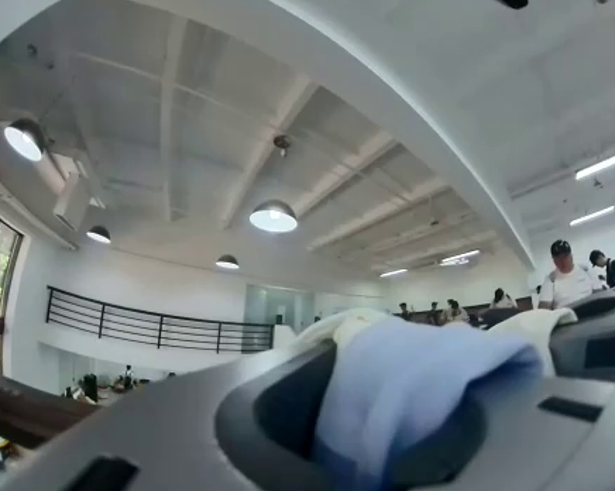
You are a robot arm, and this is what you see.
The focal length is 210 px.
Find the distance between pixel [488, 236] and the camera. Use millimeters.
That's 4940mm.
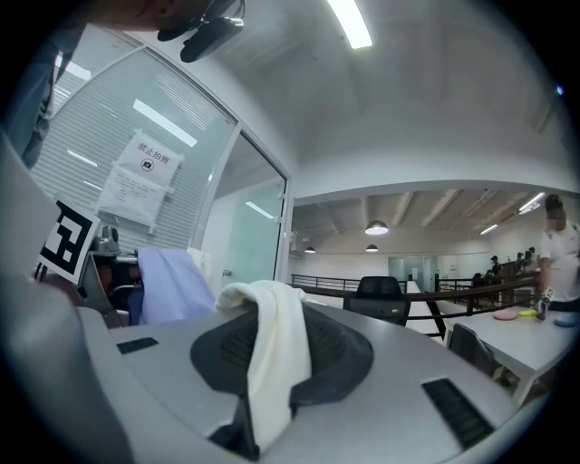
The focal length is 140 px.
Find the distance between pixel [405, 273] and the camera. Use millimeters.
That's 5433mm.
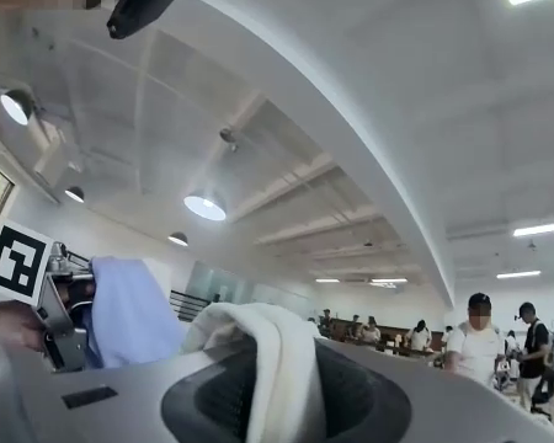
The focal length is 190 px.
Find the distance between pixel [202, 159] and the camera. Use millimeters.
That's 3704mm.
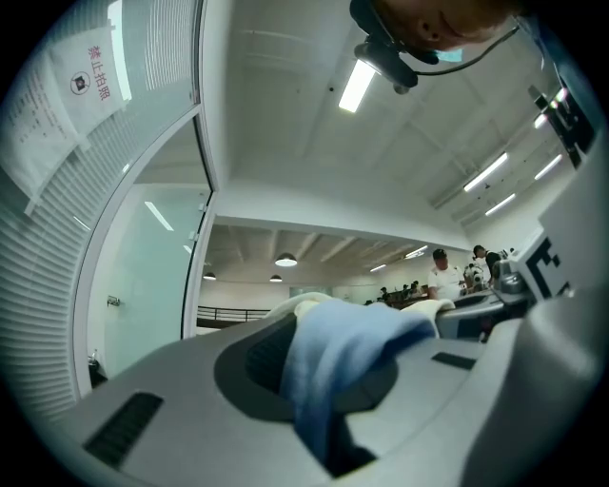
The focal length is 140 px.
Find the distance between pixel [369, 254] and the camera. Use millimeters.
That's 7201mm.
